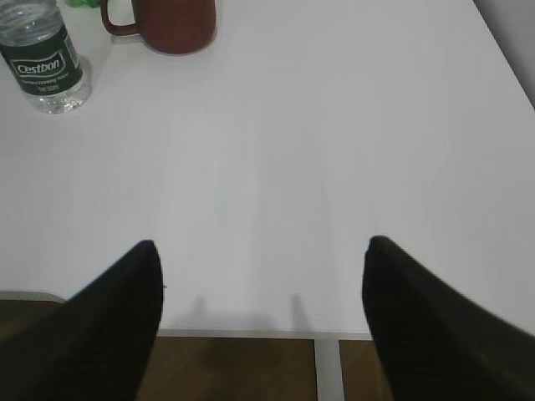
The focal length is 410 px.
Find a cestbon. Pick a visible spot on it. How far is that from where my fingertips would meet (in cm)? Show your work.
Where the fingertips would meet: at (265, 271), depth ~ 12.1 cm
Cestbon: at (46, 63), depth ~ 33.3 cm
Ahead = object depth - fingertip depth = 33.3 - 12.1 = 21.2 cm
Right of the fingertips ~ -17.8 cm
Down from the fingertips ~ -12.4 cm
Total distance = sqrt(ahead**2 + right**2 + down**2) = sqrt(21.2**2 + (-17.8)**2 + (-12.4)**2) = 30.3 cm
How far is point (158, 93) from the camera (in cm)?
40.2
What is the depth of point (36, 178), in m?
0.342
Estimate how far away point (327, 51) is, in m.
0.441
